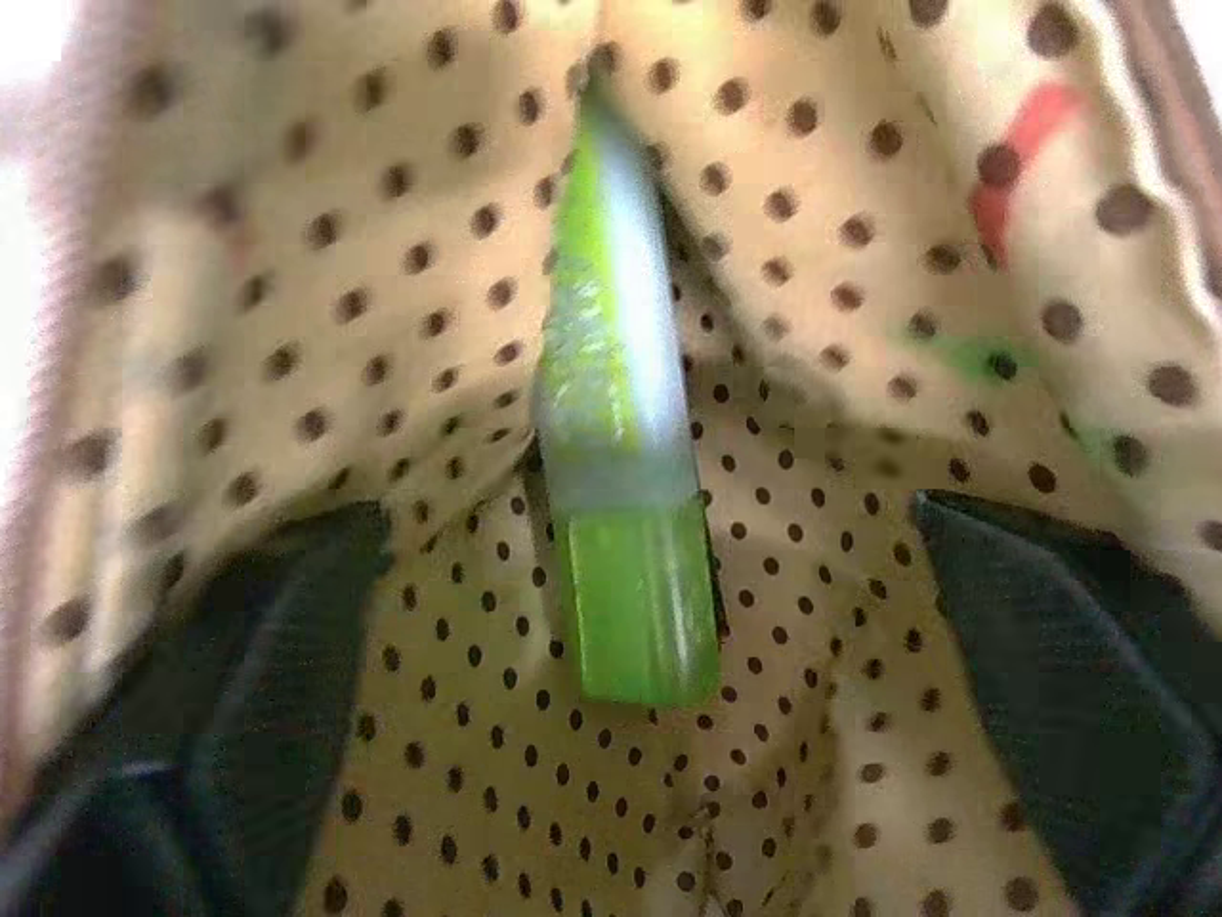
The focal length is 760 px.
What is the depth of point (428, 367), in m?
0.096
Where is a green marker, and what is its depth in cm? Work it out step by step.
Pixel: (615, 438)
Edge pixels: (538, 411), (685, 390)
Apparent span = sqrt((685 - 538)^2 + (411 - 390)^2) = 148 px
Real span ≈ 2.3 cm
Distance = focal length * real span / apparent span = 760 * 2.3 / 148 = 11.8 cm
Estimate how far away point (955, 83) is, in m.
0.066
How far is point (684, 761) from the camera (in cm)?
13.9
